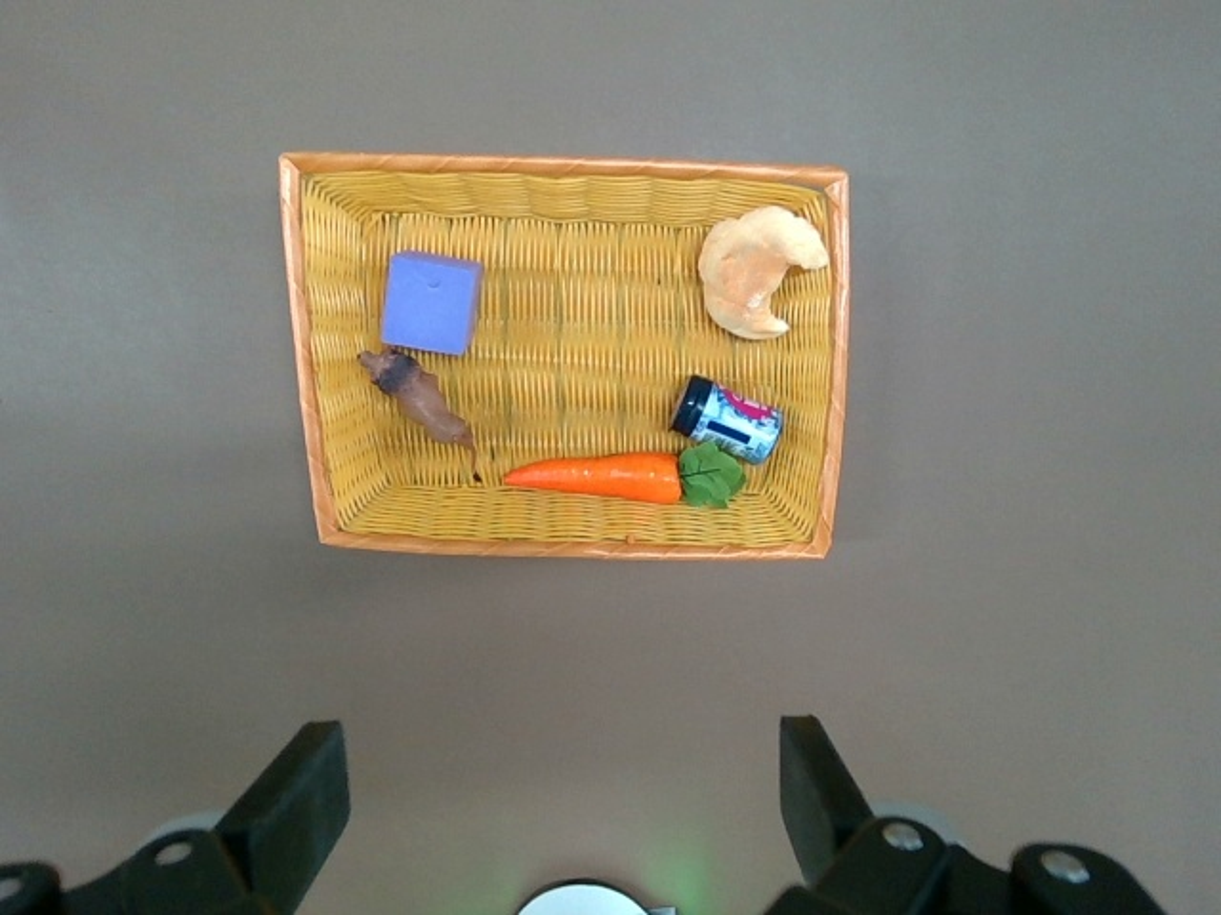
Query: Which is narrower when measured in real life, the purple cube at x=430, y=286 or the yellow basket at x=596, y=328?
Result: The purple cube.
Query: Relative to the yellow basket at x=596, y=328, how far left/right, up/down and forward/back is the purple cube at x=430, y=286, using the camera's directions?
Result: 115mm left / 18mm up / 66mm back.
